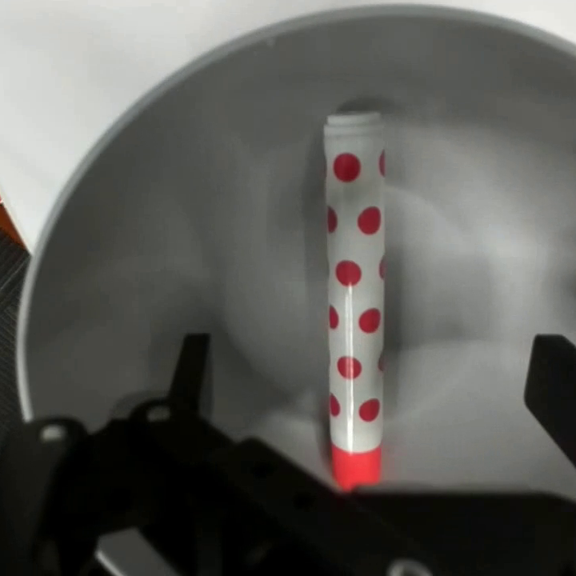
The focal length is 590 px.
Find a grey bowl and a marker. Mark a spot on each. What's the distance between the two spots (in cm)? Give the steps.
Grey bowl: at (117, 240), depth ~ 14.4 cm
Marker: at (354, 297), depth ~ 18.1 cm
Offset in the image plane ~ 6.6 cm
Depth offset = 18.1 - 14.4 = 3.7 cm
Straight-line distance = sqrt(offset in the image plane**2 + depth offset**2) = sqrt(6.6**2 + 3.7**2) = 7.6 cm
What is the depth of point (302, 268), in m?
0.199
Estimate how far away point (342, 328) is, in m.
0.186
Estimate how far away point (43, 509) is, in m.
0.088
